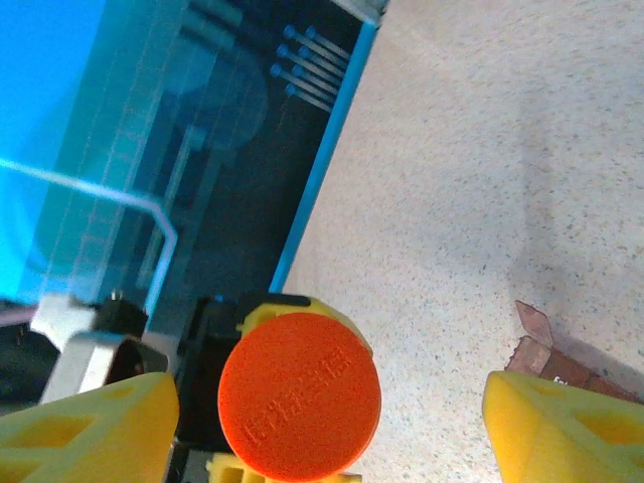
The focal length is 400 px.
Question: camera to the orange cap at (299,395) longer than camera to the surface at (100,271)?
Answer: No

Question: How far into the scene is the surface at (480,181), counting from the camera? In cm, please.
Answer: 42.3 cm

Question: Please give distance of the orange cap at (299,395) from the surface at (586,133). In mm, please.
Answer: 357 mm

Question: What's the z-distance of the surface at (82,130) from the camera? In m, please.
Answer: 0.610 m

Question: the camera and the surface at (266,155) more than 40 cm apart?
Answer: Yes

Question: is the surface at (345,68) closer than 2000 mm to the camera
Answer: Yes

